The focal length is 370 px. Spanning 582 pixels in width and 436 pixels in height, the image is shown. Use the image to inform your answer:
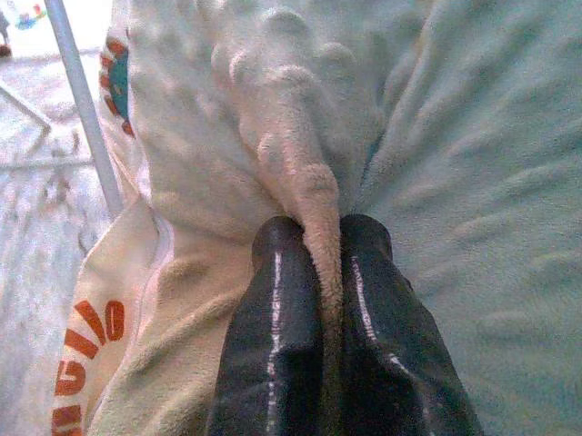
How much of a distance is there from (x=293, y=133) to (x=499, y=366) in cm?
6.7

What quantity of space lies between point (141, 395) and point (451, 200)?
0.090m

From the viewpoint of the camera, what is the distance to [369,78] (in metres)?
0.104

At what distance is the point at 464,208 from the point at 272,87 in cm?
5.9

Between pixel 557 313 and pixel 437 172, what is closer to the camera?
pixel 557 313

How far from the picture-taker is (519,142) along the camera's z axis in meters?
0.097

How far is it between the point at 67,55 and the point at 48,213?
0.414 m

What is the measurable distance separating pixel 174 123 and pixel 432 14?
0.274ft

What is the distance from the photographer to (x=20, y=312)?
61.7 centimetres

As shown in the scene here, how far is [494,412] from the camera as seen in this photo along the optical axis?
76 mm

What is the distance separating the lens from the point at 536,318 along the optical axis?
7.9 centimetres

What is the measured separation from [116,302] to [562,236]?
0.422 ft

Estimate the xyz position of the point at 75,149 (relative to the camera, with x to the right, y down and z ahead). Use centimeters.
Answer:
(-50.8, -16.1, 85.3)

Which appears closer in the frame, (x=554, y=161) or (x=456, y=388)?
(x=456, y=388)

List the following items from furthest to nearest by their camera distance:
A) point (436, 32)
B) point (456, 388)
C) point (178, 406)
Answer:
point (436, 32) > point (178, 406) > point (456, 388)

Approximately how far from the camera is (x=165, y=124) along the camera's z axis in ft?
0.395

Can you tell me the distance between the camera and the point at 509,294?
3.27 inches

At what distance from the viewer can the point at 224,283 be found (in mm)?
98

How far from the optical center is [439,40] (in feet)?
0.332

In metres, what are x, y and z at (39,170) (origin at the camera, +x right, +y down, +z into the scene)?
(-0.581, -0.111, 0.836)

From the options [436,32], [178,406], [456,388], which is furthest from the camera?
[436,32]

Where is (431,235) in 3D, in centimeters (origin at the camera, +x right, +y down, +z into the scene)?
(3.5, 0.4, 9.5)

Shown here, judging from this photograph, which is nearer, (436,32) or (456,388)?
(456,388)
